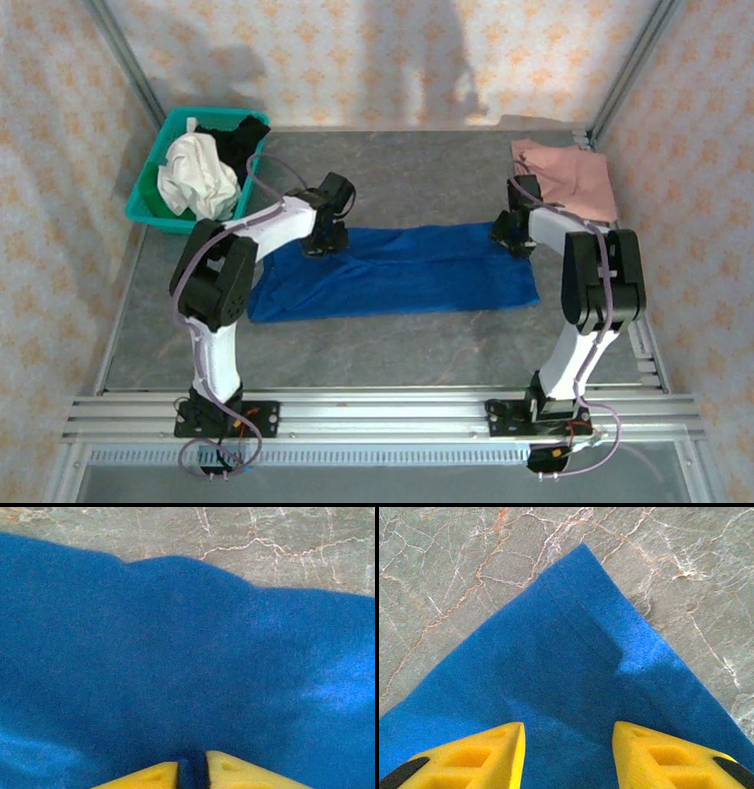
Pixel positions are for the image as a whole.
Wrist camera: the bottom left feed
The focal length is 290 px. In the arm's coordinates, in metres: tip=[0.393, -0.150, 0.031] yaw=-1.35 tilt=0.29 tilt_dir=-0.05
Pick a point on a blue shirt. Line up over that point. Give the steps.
Blue shirt: at (177, 660)
Where the gripper would land: (189, 753)
Gap right in the image ≈ -0.003 m
Gap up in the image ≈ 0.033 m
Image right, in the arm's axes = (cos(yaw), sin(yaw)) = (cos(-1.35), sin(-1.35)) = (0.219, -0.976)
Image up, in the arm's axes = (-sin(yaw), cos(yaw)) = (0.976, 0.219)
Move = gap right × image right + gap up × image up = -0.003 × (0.219, -0.976) + 0.033 × (0.976, 0.219) = (0.032, 0.010) m
New position = tip + move = (0.393, -0.150) + (0.032, 0.010) = (0.425, -0.140) m
Distance to move = √(0.032² + 0.010²) = 0.034 m
Lined up already (within 0.02 m)? 0.034 ≥ 0.02, so no
